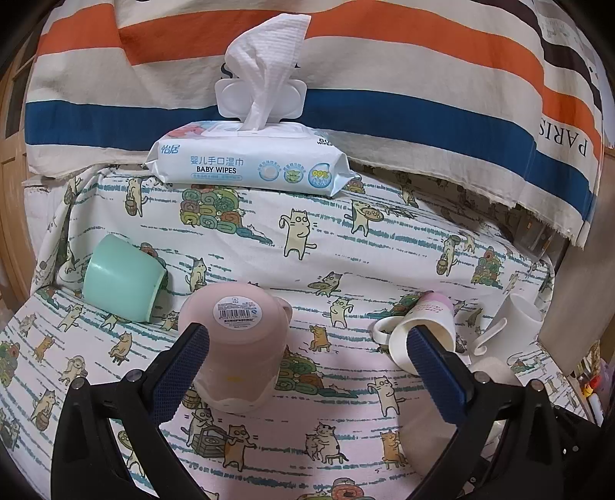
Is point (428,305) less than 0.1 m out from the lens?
nope
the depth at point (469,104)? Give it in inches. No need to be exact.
Maybe 8 in.
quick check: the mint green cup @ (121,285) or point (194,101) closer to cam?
That's the mint green cup @ (121,285).
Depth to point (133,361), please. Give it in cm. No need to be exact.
Maybe 18 cm.
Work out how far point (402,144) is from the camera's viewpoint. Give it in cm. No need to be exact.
Somewhere near 27 cm.
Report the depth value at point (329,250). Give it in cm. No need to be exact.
It's roughly 25 cm from the lens.
